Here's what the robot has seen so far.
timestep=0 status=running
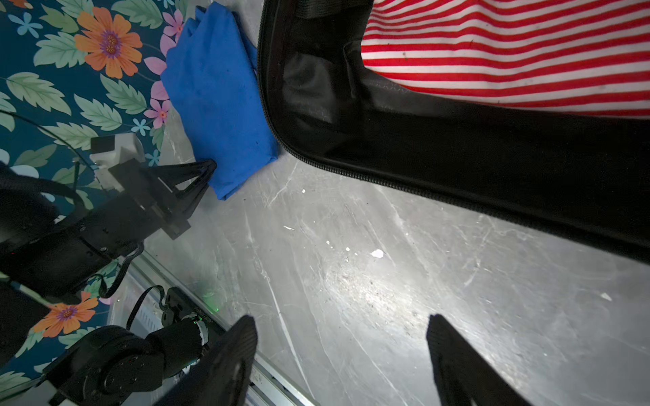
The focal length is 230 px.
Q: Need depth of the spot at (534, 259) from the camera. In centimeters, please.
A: ~18.8 cm
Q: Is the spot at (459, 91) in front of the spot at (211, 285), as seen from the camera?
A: yes
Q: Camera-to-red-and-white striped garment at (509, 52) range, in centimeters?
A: ~15.5 cm
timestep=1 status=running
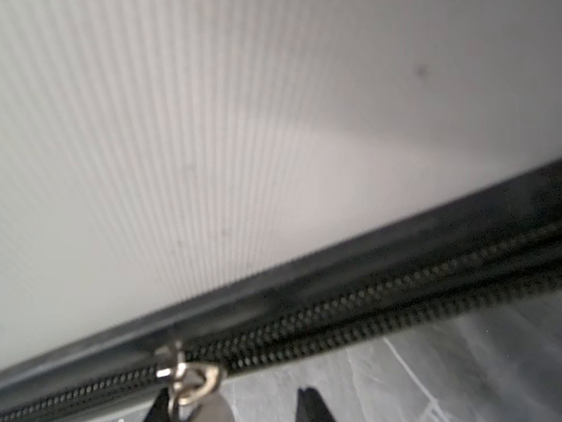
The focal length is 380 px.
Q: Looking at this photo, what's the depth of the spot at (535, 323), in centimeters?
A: ~17.7 cm
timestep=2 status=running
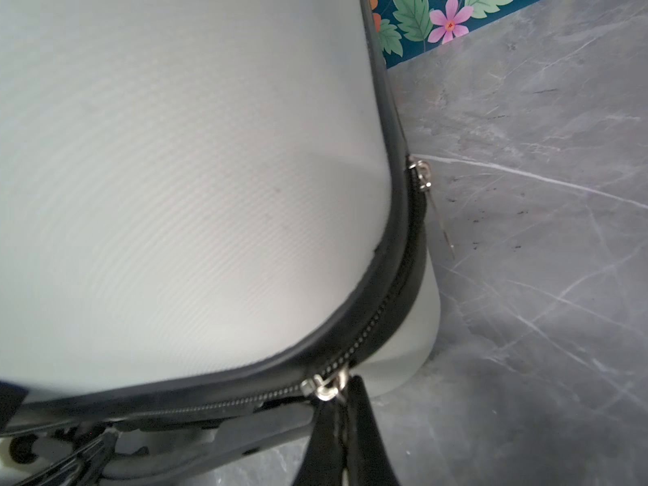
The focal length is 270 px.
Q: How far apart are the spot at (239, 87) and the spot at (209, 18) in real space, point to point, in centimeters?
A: ~1.0 cm
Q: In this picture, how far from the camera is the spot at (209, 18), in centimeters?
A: ~4.4 cm
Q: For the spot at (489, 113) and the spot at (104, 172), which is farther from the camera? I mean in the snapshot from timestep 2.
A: the spot at (489, 113)
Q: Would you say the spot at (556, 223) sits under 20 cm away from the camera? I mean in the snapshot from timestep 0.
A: yes
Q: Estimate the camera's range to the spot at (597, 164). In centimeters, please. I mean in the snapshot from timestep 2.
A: ~17.0 cm
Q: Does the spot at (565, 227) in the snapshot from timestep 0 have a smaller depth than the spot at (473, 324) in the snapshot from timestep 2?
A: yes
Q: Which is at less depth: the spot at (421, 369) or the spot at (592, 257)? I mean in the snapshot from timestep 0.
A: the spot at (592, 257)
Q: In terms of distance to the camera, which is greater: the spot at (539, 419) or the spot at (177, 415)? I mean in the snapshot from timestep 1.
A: the spot at (539, 419)
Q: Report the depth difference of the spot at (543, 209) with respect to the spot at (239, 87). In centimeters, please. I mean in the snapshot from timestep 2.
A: ~12.8 cm
